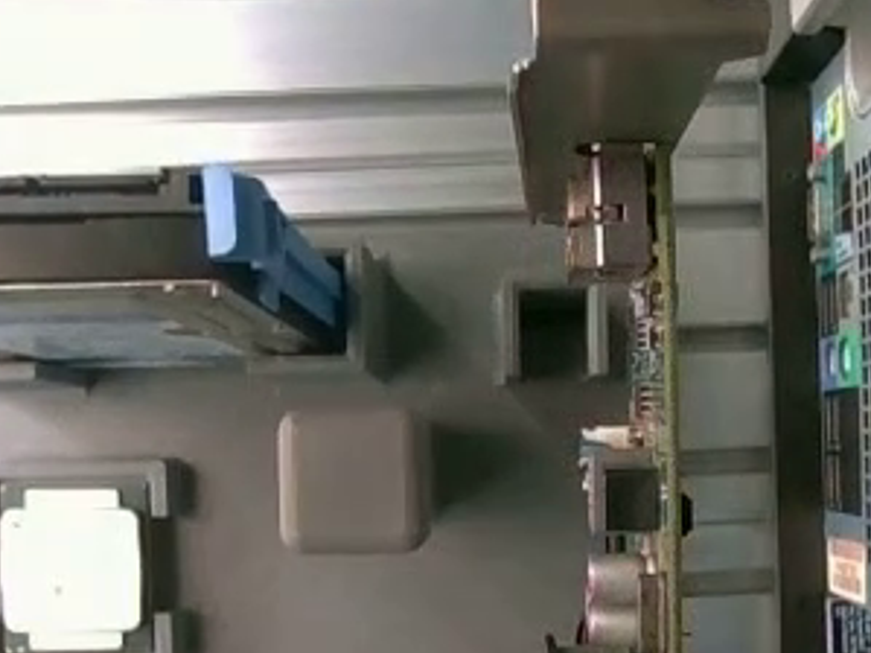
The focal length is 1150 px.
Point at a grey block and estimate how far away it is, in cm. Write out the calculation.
Position in the image: (356, 464)
Edges: (281, 484), (427, 478)
Size in pixels = sqrt((427 - 281)^2 + (484 - 478)^2) = 146 px
True size ≈ 2.9 cm
Distance = focal length * true size / size in pixels = 1150 * 2.9 / 146 = 22.8 cm
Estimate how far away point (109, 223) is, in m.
0.215
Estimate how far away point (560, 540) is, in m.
0.371
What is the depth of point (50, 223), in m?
0.214
